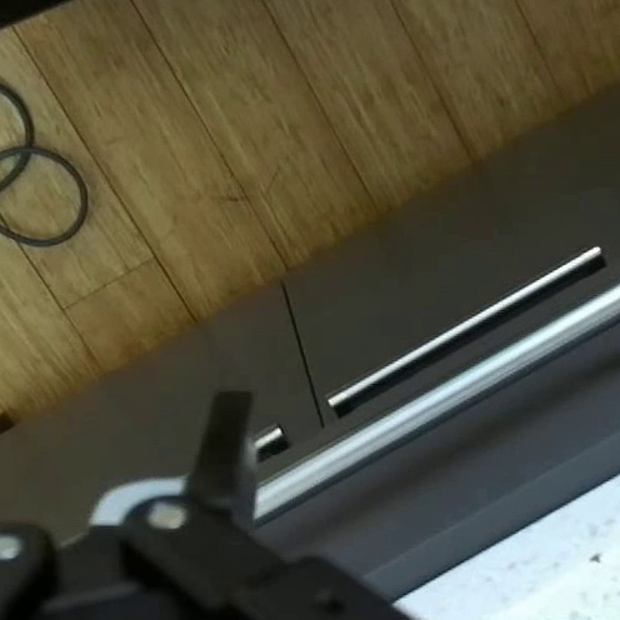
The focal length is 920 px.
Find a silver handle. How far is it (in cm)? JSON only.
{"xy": [576, 266], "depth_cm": 50.9}
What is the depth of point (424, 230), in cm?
90.0
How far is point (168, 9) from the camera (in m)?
1.09
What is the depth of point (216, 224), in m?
1.15
